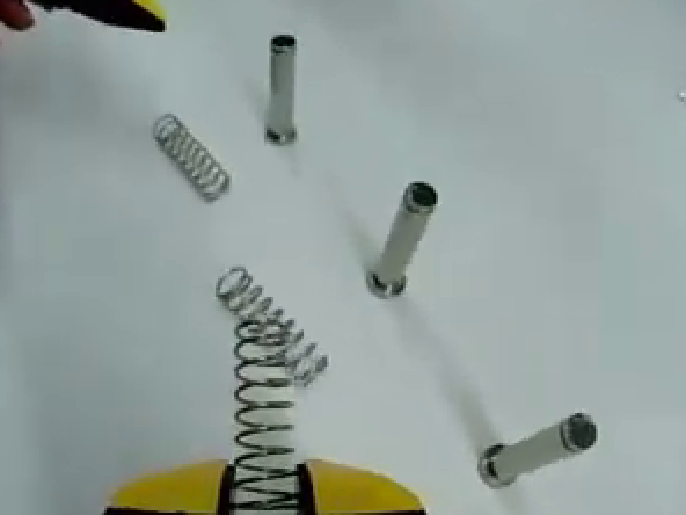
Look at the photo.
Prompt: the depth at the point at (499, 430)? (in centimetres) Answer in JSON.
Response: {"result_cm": 17.8}

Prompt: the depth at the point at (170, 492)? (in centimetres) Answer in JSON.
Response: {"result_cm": 8.9}

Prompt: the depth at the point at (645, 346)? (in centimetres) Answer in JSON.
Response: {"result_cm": 20.9}

